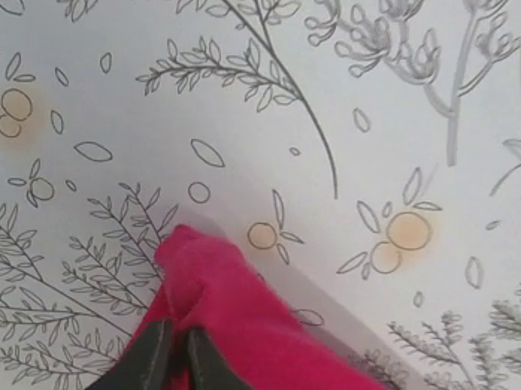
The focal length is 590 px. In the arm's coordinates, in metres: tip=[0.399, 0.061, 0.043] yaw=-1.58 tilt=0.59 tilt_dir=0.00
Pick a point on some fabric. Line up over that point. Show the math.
Fabric: pixel (214, 292)
Where the gripper would land: (176, 317)
Offset right in the image ~ 0.011 m
Offset up in the image ~ 0.007 m
Image right, in the arm's axes = (cos(yaw), sin(yaw)) = (cos(-1.58), sin(-1.58)) = (-0.009, -1.000)
Image up, in the arm's axes = (-sin(yaw), cos(yaw)) = (1.000, -0.009)
Move = offset right * image right + offset up * image up = 0.011 * (-0.009, -1.000) + 0.007 * (1.000, -0.009) = (0.007, -0.011) m
Target = tip + move = (0.399, 0.061) + (0.007, -0.011) = (0.406, 0.050) m
Distance to move = sqrt(0.007**2 + (-0.011)**2) = 0.013 m
Lined up already (within 0.02 m)? 0.013 < 0.02, so yes
